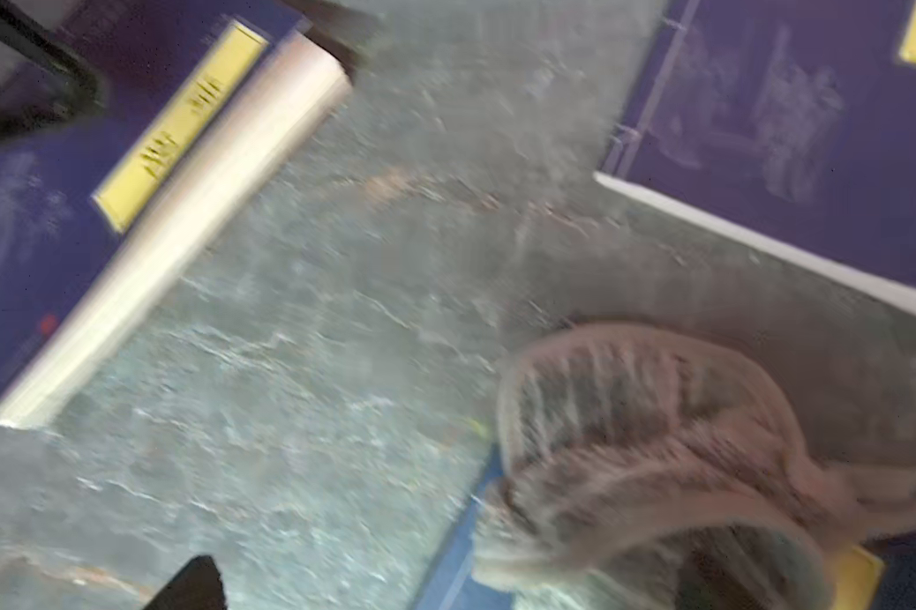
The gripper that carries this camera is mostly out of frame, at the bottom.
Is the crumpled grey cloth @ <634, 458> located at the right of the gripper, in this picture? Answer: yes
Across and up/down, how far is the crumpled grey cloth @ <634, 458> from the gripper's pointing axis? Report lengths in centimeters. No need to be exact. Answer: right: 5 cm; down: 4 cm
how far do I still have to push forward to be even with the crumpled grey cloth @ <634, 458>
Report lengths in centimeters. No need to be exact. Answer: 7 cm
